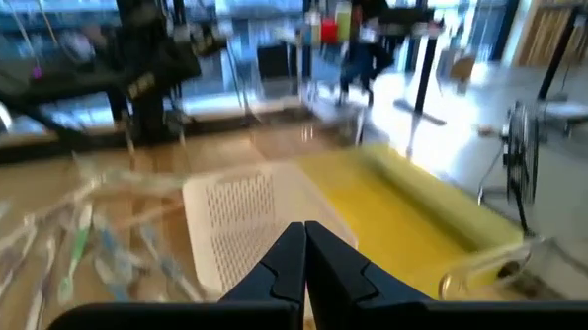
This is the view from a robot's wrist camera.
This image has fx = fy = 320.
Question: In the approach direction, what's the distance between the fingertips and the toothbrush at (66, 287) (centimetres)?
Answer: 19.7 cm forward.

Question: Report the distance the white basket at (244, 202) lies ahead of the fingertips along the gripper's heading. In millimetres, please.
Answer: I'd say 303 mm.

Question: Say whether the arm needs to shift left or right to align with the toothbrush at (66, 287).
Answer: Left for the toothbrush at (66, 287).

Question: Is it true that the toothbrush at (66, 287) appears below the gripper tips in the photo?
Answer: Yes.

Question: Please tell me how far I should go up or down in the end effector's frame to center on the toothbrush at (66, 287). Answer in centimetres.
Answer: Move 18.6 cm down.

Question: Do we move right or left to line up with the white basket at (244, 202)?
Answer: Confirmed: left.

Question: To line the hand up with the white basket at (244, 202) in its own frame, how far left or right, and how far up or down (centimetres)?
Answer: Shift 5.9 cm left and 12.9 cm down.

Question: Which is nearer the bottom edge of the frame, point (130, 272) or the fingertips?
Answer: Point (130, 272) is closer to the bottom edge than the fingertips.

